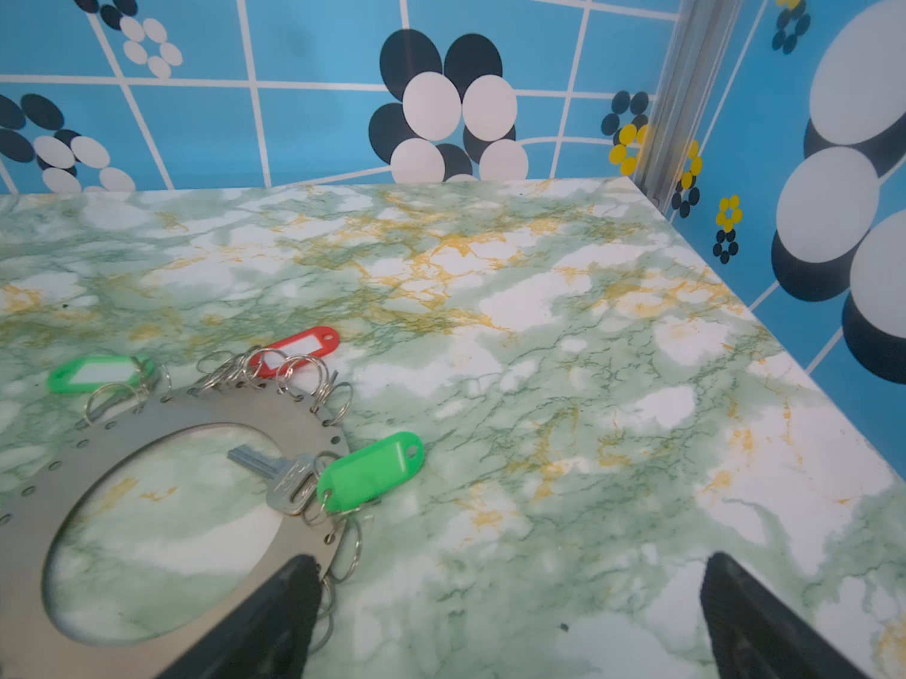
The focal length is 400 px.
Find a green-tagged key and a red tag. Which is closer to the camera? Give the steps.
Green-tagged key: at (364, 475), depth ~ 17.6 cm
Red tag: at (317, 340), depth ~ 24.3 cm
Comparison: 17.6 < 24.3
Closer: green-tagged key
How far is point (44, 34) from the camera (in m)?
0.297
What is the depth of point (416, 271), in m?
0.298
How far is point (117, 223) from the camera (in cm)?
30.6
